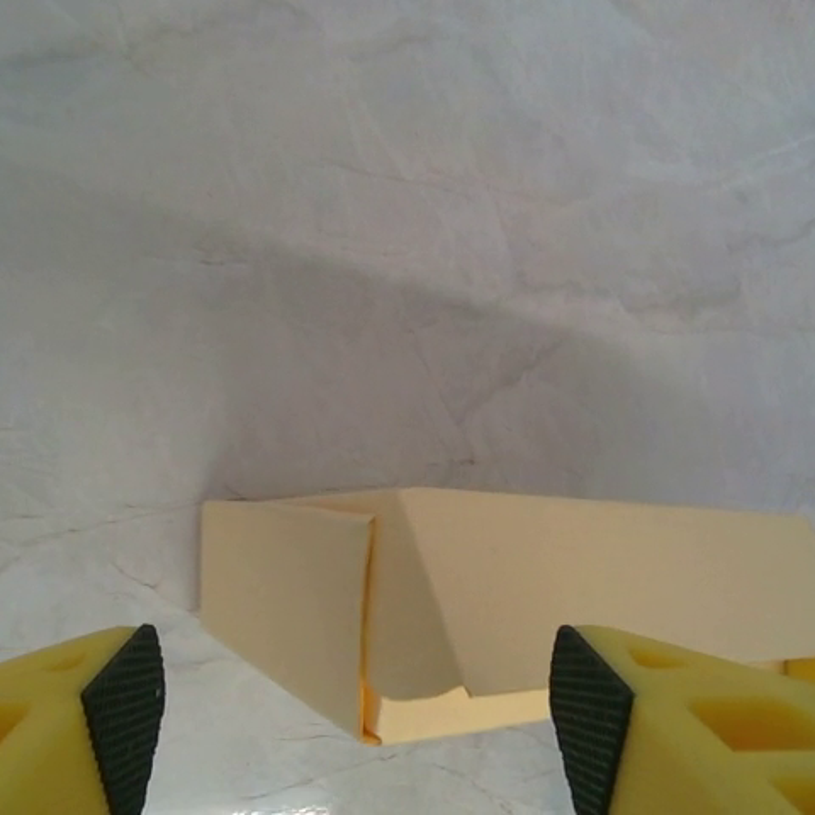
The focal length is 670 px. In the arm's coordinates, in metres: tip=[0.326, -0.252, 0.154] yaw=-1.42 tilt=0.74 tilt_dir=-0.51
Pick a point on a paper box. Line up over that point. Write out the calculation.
Paper box: pixel (406, 610)
Where the gripper would land: (144, 564)
Offset right in the picture: about 0.025 m
Offset up in the picture: about 0.000 m
Picture right, in the arm's axes = (cos(yaw), sin(yaw)) = (cos(-1.42), sin(-1.42)) = (0.150, -0.989)
Picture up, in the arm's axes = (-sin(yaw), cos(yaw)) = (0.989, 0.150)
Move = offset right * picture right + offset up * picture up = 0.025 * (0.150, -0.989) + 0.000 * (0.989, 0.150) = (0.004, -0.025) m
Goal = tip + move = (0.326, -0.252) + (0.004, -0.025) = (0.330, -0.277) m
Length of the move = sqrt(0.004^2 + (-0.025)^2) = 0.025 m
Lined up before the move (within 0.02 m)? 0.025 >= 0.02, so no
